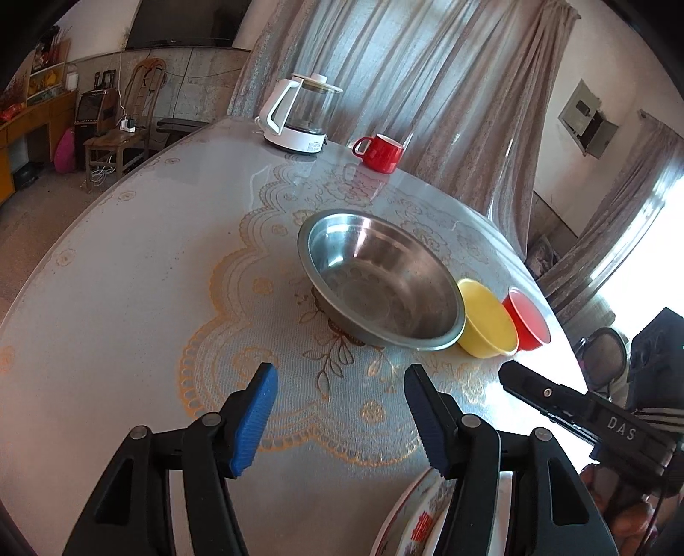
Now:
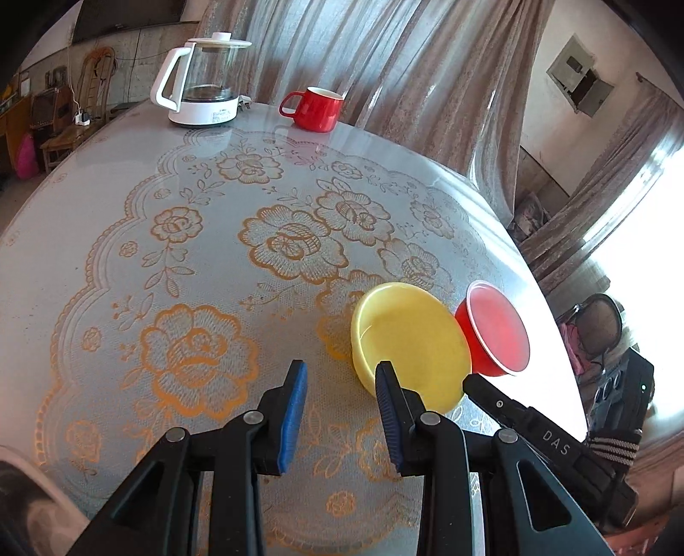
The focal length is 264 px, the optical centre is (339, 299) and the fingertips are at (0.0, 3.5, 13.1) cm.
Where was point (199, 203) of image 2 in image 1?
[323, 211]
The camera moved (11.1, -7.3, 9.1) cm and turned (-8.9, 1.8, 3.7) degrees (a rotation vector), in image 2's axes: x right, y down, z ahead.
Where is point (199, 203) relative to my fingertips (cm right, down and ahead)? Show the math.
Same point in image 1: (323, 211)
Lens distortion: too large to triangulate
Estimated depth: about 24.5 cm
Right of the camera: about -15.4 cm
Down from the camera: about -10.5 cm
From the fingertips = (right, down, depth) - fingertips = (-15.4, -10.5, 24.5) - (0.0, 3.5, 13.1) = (-15.4, -14.0, 11.4) cm
Between the fingers? no
